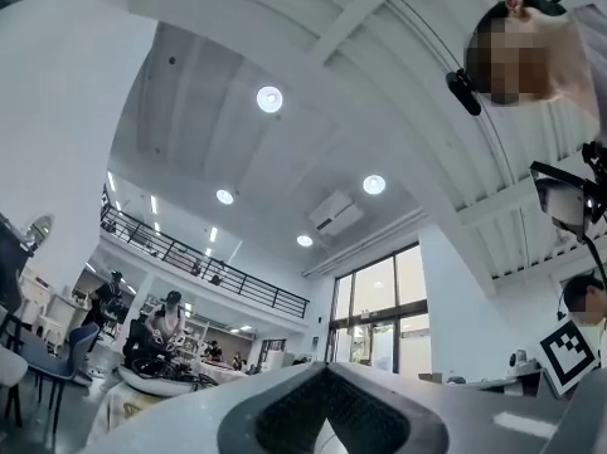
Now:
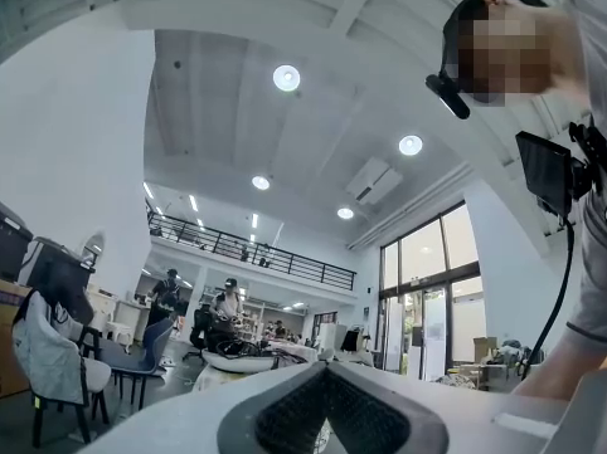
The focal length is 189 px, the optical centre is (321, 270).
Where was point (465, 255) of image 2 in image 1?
[414, 293]
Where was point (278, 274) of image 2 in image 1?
[228, 294]
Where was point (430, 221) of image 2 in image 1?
[384, 258]
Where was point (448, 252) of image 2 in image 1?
[399, 288]
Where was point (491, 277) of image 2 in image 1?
[438, 316]
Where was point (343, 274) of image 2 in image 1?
[295, 301]
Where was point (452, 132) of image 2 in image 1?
[413, 177]
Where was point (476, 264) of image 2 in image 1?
[424, 302]
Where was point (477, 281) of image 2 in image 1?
[425, 318]
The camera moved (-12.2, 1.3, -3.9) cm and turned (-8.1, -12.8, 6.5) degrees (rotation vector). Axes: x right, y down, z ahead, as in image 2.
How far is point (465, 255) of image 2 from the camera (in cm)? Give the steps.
Same point in image 1: (414, 293)
Lens distortion: too large to triangulate
Depth ≈ 372.7 cm
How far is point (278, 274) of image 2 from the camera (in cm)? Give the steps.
Same point in image 1: (228, 294)
Lens distortion: small
Corrected for the turn = (228, 294) rotated by (8.1, 12.8, -6.5) degrees = (278, 273)
Shift in y = 273 - 274 = -1 px, too small to triangulate
Depth ≈ 605.9 cm
